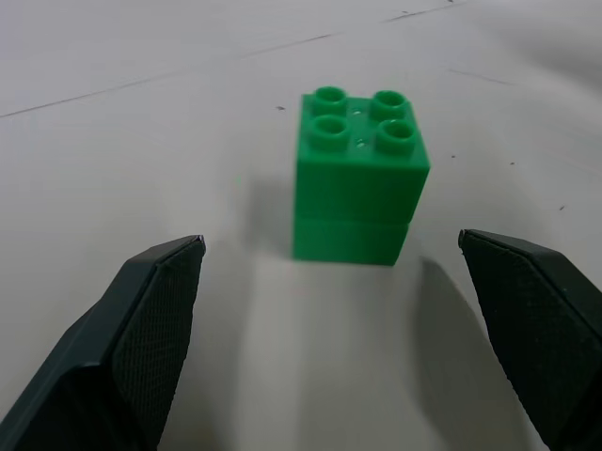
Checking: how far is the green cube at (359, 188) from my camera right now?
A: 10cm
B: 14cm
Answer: A
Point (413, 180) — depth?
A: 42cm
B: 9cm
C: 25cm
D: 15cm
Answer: B
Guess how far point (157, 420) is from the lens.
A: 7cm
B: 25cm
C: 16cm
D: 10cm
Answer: A
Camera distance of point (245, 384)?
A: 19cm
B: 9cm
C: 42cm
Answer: B
